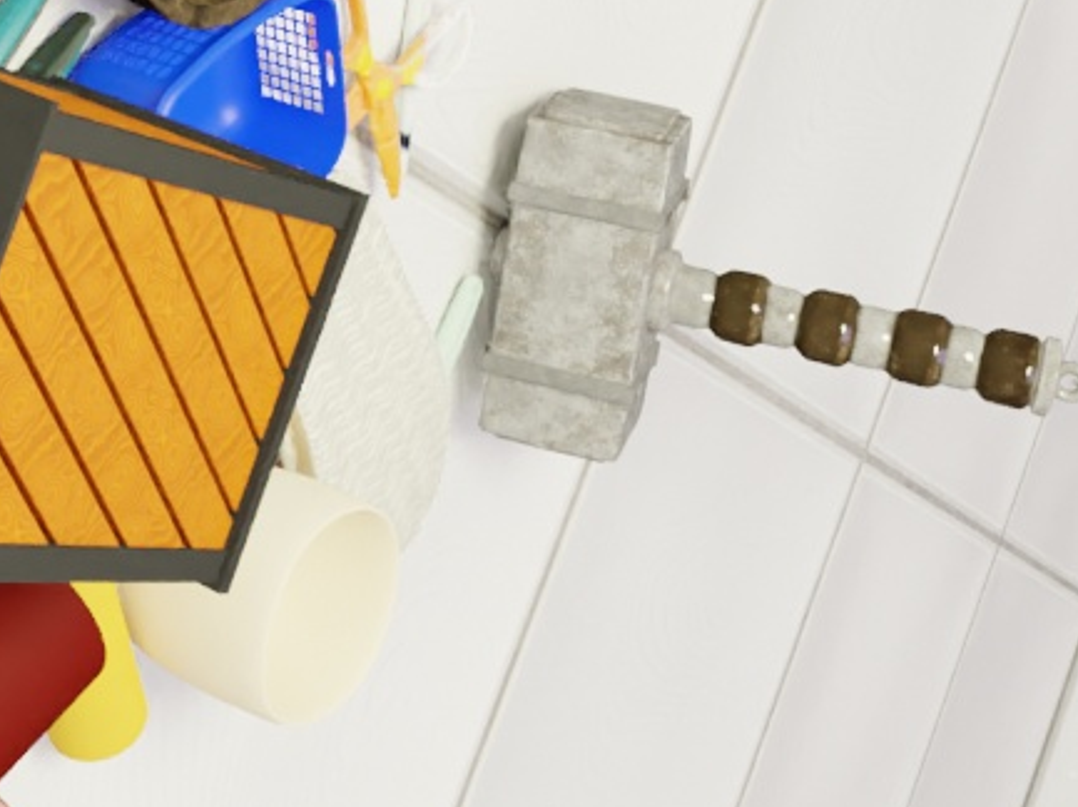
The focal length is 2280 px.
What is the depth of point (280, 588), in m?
0.920
